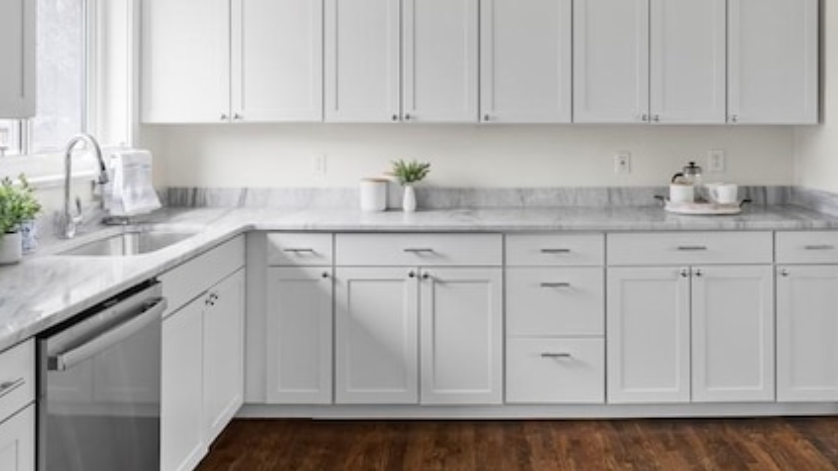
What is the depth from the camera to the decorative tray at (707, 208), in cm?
350.6
